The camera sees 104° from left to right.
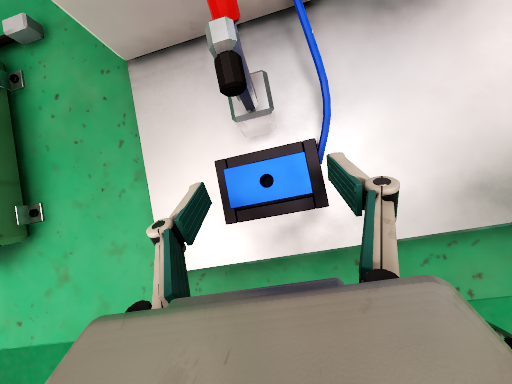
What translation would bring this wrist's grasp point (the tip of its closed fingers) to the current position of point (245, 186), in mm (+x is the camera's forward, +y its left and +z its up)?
(20, 18, 0)

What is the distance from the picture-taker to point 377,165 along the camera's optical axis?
21.9 centimetres

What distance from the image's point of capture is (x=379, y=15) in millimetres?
220

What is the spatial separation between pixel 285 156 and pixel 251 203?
55 mm

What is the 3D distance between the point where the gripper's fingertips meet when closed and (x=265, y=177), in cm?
4.0

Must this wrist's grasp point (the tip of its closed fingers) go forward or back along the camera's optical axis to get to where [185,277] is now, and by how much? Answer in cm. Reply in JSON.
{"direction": "back", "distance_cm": 6.0}

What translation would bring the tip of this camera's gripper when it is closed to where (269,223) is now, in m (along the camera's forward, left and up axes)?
(0.063, -0.008, -0.042)

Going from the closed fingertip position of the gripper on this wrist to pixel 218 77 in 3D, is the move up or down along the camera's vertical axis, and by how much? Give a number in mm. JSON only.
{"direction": "up", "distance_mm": 50}

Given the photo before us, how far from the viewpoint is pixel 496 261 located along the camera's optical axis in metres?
0.227

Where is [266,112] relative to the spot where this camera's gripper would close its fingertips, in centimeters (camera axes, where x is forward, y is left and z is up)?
(0.8, -0.2, 6.6)

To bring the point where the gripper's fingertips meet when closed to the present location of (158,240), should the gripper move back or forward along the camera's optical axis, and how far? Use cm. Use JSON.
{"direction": "back", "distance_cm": 4.5}

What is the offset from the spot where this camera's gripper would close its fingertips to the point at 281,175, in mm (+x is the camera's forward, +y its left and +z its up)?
(15, -16, 10)

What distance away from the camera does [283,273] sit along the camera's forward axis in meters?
0.262

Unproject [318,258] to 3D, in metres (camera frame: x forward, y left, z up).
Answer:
(0.256, -0.080, -0.085)

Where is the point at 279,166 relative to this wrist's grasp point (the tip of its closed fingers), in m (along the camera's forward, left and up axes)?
(0.016, -0.014, 0.019)

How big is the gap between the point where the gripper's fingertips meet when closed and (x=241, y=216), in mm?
64

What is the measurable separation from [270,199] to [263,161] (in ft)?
0.120

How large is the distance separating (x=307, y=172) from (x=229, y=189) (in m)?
0.076

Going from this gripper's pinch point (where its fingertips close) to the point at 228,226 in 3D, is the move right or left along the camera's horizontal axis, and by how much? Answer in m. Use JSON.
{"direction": "left", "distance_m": 0.041}

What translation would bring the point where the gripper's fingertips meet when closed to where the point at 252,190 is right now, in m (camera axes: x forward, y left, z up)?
(0.019, 0.011, -0.004)
